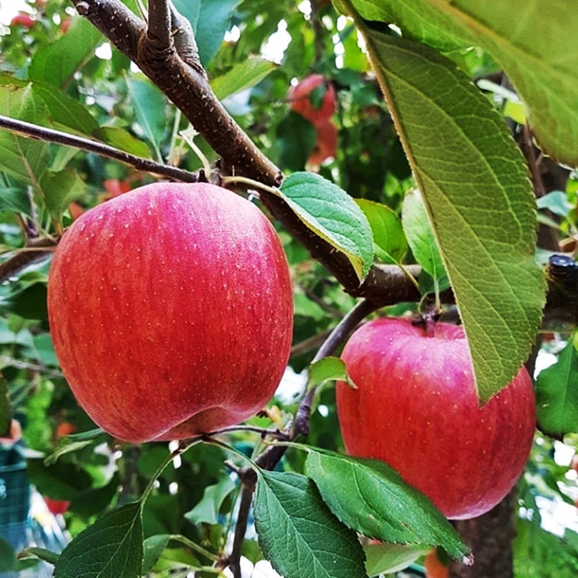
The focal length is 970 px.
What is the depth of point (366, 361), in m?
0.392
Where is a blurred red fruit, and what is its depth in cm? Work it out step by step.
Pixel: (306, 102)
Endpoints: (300, 81), (327, 121)
Apparent size = √((327 − 300)² + (121 − 81)²) = 48 px
Physical size ≈ 4.1 cm
Distance = focal length × physical size / apparent size = 970 × 4.1 / 48 = 82.9 cm
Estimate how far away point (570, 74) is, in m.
0.215
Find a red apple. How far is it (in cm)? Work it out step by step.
Pixel: (171, 311)
Endpoints: (155, 438), (186, 185)
Apparent size = √((186 − 155)² + (438 − 185)²) = 255 px
Physical size ≈ 8.3 cm
Distance = focal length × physical size / apparent size = 970 × 8.3 / 255 = 31.6 cm
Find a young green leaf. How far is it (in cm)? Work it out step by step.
Pixel: (469, 202)
Endpoints: (414, 43), (518, 369)
Apparent size = √((518 − 414)² + (369 − 43)²) = 342 px
Physical size ≈ 8.4 cm
Distance = focal length × physical size / apparent size = 970 × 8.4 / 342 = 23.8 cm
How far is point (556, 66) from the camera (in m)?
0.215
